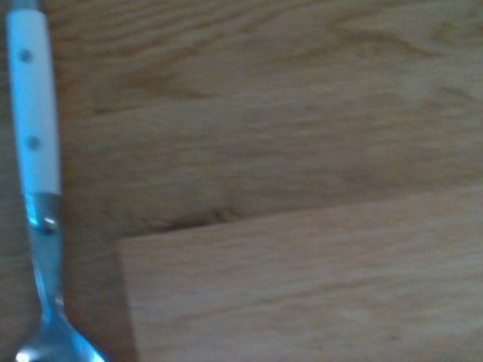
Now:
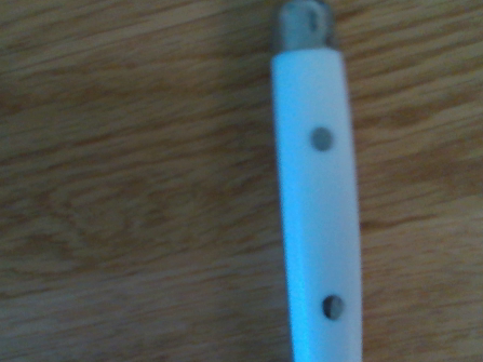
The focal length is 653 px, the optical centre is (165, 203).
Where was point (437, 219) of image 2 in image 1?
[141, 108]
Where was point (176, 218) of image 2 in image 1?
out of view
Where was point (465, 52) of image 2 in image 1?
[162, 17]
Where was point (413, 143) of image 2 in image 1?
[131, 66]
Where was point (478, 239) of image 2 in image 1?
[162, 119]
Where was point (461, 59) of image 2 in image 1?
[160, 21]
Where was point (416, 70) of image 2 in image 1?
[135, 26]
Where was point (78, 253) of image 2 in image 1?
out of view
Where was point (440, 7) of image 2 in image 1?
out of view
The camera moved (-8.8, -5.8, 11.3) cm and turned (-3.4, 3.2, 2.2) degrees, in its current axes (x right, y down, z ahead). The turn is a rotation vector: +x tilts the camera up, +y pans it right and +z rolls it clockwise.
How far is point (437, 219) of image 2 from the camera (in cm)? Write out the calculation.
In image 1: (141, 108)
Lens distortion: small
With the camera's turn undone = (141, 108) rotated by (3.4, -3.2, -2.2) degrees = (99, 69)
Disparity in x = 99 - 437 = -338 px
Pixels from centre = 99 - 165 = -66 px
Depth = (focal length × move right - pixels from centre × move ahead) / disparity = (653 × (-8.8) - (-66) × 11.3) / (-338) = (-5746.4 - (-745.8)) / (-338) = -5000.6 / (-338) = 14.8 cm
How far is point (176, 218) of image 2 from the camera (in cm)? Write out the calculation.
In image 1: out of view, so can't triangulate
Depth by eye ≈ 15.2 cm
